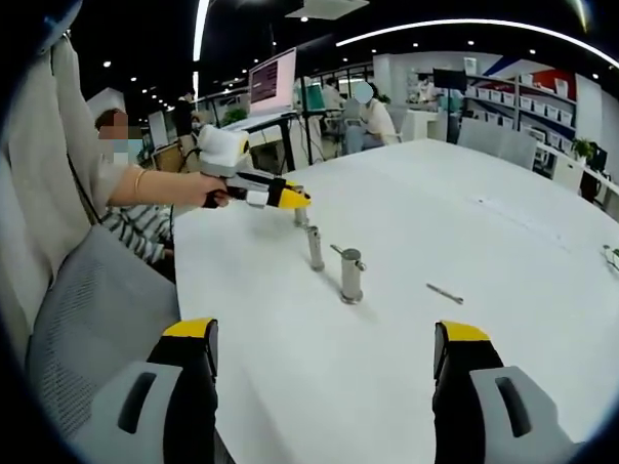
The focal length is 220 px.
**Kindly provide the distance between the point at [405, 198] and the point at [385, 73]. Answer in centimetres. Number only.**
582.2

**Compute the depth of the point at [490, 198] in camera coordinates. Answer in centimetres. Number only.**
38.3

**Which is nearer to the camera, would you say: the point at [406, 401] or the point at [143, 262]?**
point at [406, 401]

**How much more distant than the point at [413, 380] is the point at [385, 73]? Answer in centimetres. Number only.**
410.0

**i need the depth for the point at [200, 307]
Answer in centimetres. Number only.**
25.0

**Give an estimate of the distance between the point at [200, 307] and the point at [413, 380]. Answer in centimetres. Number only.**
26.1

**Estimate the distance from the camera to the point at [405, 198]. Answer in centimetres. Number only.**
42.2

